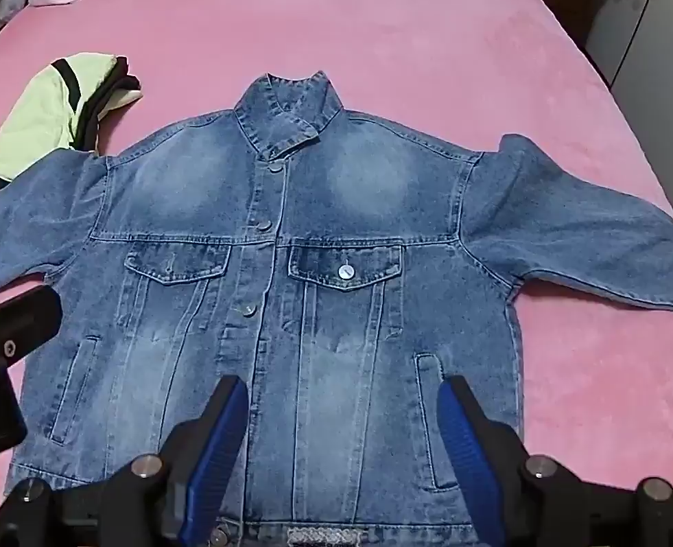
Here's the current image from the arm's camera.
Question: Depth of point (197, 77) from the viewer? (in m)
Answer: about 0.659 meters

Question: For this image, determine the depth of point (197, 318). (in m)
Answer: about 0.446 meters

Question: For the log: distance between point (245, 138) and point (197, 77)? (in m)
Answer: about 0.225 meters

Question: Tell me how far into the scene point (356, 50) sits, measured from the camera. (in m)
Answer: about 0.678 meters

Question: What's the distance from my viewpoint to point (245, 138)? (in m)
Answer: about 0.557 meters

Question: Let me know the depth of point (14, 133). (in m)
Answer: about 0.551 meters

